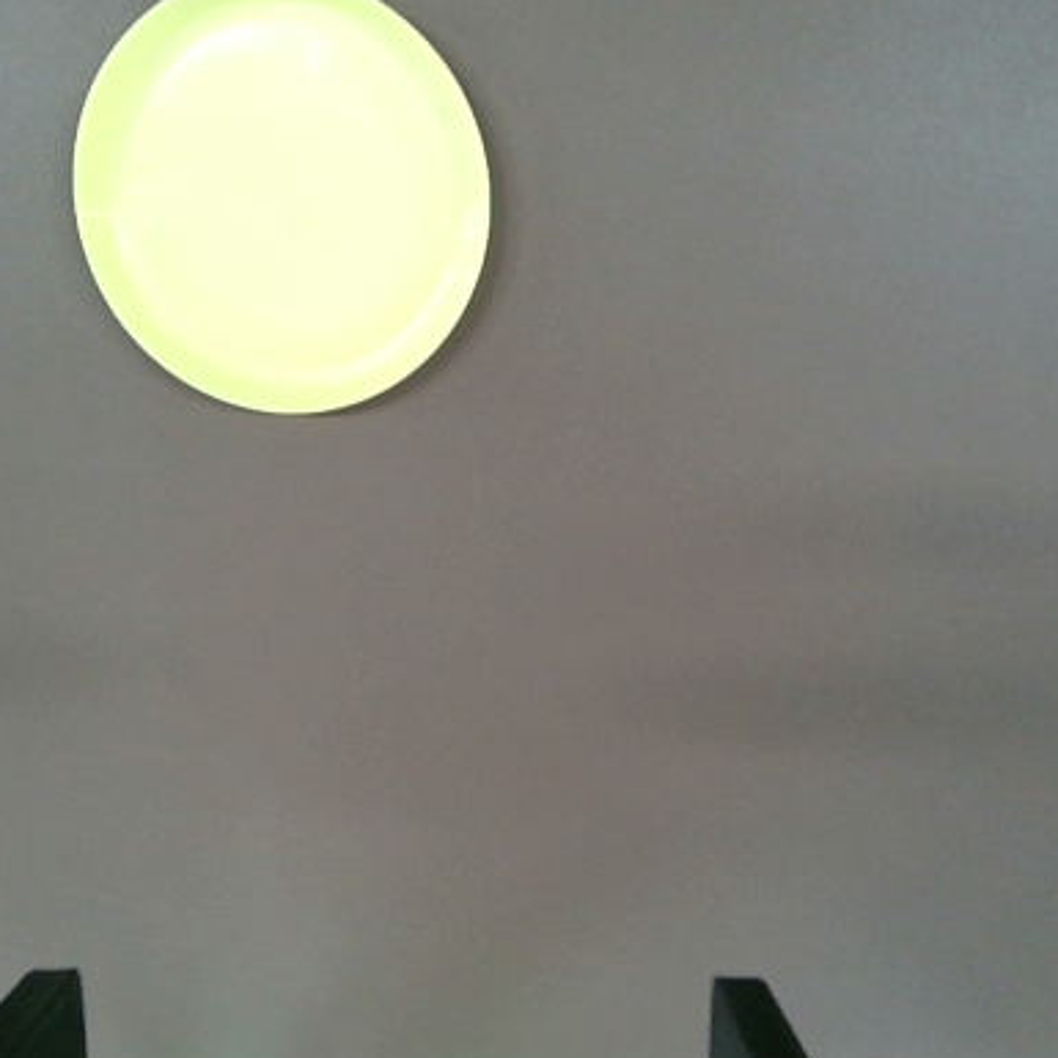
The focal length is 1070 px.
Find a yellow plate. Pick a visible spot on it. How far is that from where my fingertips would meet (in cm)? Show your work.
Where the fingertips would meet: pixel (409, 1004), depth ≈ 16.4 cm
Yellow plate: pixel (281, 152), depth ≈ 47.7 cm
Ahead = object depth - fingertip depth = 47.7 - 16.4 = 31.3 cm
Right of the fingertips ≈ -7.8 cm
Down from the fingertips ≈ -26.9 cm
Distance = √(ahead² + right² + down²) = √(31.3² + (-7.8)² + (-26.9)²) = 42.0 cm
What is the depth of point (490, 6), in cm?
45.9
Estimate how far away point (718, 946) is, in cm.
62.7
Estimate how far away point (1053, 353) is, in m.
0.51
